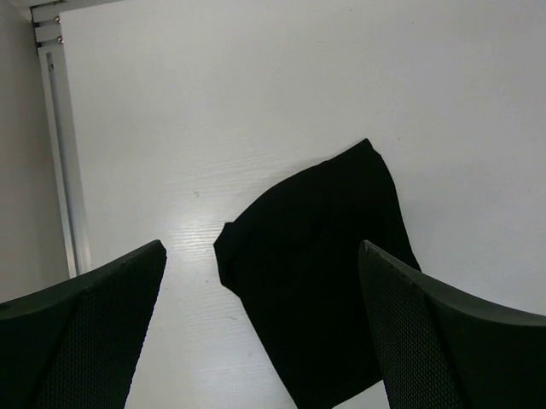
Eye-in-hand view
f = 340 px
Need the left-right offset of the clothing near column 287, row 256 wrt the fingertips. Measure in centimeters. Right by 2 cm.
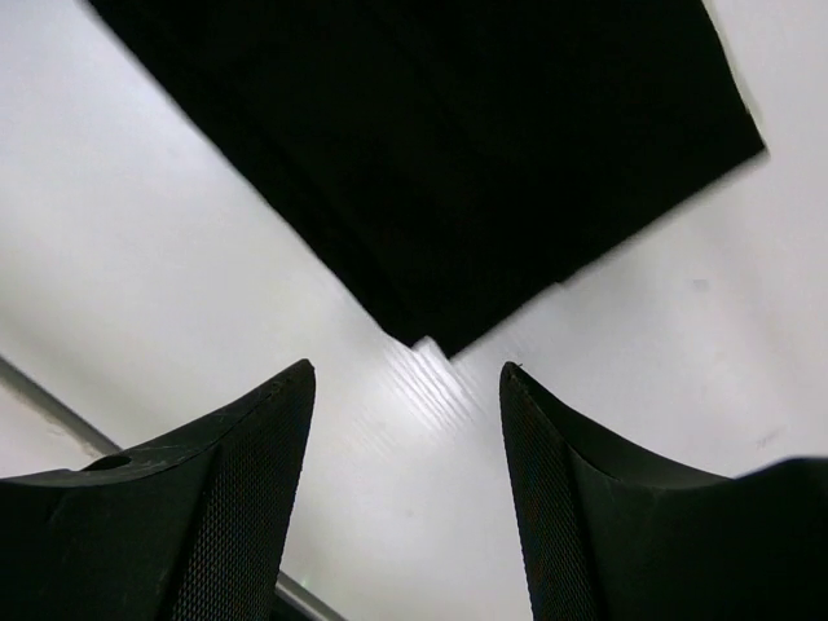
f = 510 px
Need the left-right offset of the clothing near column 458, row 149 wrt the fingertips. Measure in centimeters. Right by 2 cm.
